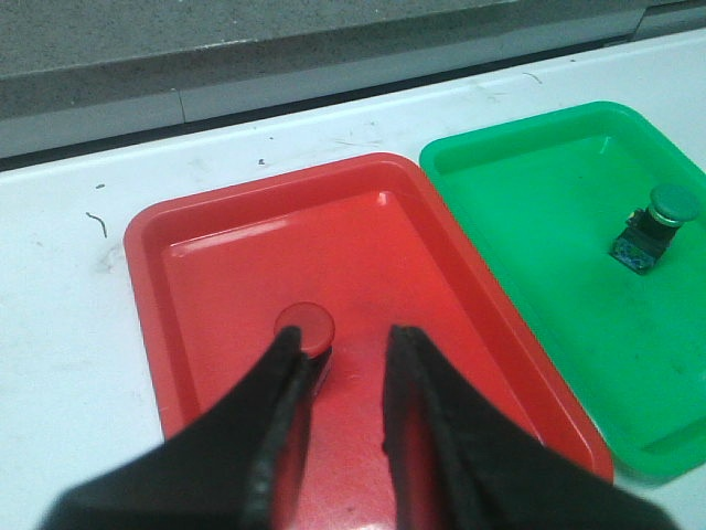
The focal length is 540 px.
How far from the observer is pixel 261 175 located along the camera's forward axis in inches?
20.41

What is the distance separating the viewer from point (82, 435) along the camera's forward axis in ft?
1.176

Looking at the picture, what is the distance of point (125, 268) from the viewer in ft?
1.448

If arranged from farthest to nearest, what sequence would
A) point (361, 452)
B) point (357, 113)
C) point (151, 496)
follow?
1. point (357, 113)
2. point (361, 452)
3. point (151, 496)

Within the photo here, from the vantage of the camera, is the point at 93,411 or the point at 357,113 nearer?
the point at 93,411

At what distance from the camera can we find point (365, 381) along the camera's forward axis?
0.395 metres

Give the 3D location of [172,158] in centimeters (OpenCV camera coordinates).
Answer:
(-17.5, -7.9, 52.4)

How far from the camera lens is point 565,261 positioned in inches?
18.72

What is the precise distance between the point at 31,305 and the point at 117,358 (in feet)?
0.282

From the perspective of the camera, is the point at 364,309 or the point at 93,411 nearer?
the point at 93,411

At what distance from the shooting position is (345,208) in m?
0.497

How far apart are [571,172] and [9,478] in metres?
0.526

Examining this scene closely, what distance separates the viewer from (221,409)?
8.3 cm

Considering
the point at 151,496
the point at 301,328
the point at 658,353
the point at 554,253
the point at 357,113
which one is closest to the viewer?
the point at 151,496

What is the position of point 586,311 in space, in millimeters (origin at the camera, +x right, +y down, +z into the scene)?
(190, 58, 445)

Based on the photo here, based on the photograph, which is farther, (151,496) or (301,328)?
(301,328)

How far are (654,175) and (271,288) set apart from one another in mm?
400

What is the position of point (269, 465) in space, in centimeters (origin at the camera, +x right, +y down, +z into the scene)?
(-1.0, 2.8, 6.8)

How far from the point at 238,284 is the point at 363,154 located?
0.193 meters

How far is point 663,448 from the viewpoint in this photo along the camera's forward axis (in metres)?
0.368

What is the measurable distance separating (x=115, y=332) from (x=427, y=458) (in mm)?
377

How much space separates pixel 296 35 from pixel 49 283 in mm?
300

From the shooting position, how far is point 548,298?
45.1cm
